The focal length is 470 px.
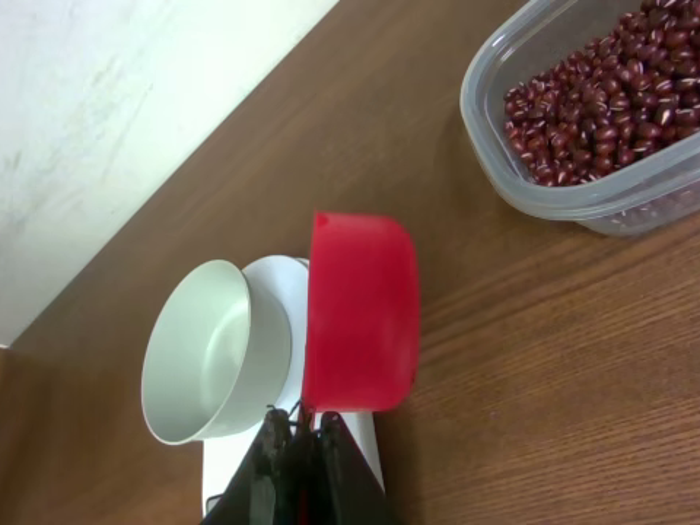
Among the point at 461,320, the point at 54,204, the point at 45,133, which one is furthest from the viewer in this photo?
the point at 54,204

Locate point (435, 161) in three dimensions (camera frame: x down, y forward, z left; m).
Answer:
(-0.071, 0.339, -0.059)

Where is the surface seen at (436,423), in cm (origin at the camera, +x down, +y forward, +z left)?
(8.9, 26.6, -4.7)

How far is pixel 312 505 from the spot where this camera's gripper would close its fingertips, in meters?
0.020

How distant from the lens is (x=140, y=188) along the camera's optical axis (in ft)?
2.221

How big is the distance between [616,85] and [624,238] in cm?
7.2

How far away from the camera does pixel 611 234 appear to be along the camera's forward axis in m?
0.235

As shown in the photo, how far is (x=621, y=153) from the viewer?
0.664 ft

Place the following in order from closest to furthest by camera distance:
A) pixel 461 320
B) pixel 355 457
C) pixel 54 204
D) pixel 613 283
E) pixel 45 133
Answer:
pixel 355 457
pixel 613 283
pixel 461 320
pixel 45 133
pixel 54 204

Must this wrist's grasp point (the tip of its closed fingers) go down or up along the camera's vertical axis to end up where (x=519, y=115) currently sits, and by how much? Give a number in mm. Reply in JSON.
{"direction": "up", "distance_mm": 107}

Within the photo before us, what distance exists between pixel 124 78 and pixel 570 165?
51.9 cm

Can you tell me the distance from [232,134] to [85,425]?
15.93 inches

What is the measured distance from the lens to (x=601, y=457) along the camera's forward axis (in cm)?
21.2

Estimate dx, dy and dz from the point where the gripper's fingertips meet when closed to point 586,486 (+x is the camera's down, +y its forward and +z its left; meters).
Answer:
(0.062, 0.117, -0.110)

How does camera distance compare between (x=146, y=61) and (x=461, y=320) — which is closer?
(x=461, y=320)

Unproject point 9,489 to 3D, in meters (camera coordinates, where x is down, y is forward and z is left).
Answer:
(0.335, 0.653, 0.502)

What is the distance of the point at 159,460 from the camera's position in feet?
1.404

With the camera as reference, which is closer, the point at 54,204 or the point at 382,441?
the point at 382,441

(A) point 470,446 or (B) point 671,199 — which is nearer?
(B) point 671,199

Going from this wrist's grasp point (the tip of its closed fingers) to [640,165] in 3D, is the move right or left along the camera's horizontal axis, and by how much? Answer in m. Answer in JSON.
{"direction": "right", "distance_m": 0.109}

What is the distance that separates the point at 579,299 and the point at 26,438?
31.07 inches

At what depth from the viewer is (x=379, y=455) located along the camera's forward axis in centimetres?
28.2

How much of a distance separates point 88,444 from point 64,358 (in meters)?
0.213

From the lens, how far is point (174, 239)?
0.581 meters

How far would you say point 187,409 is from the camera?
0.321m

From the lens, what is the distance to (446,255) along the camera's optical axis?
0.992ft

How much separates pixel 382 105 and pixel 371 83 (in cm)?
3.6
